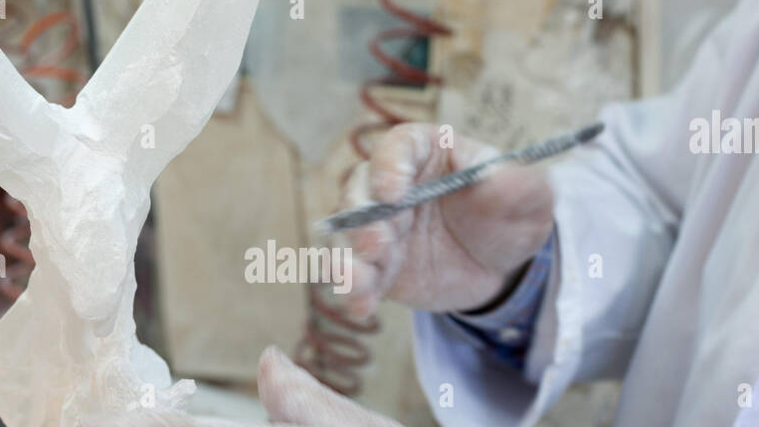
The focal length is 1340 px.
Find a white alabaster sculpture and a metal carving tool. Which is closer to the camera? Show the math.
White alabaster sculpture: at (70, 312), depth ~ 62.4 cm
Metal carving tool: at (455, 180), depth ~ 69.3 cm
Depths: 62.4 < 69.3
Answer: white alabaster sculpture
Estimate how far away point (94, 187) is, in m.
0.603
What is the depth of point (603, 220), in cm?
83.9
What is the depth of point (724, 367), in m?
0.718
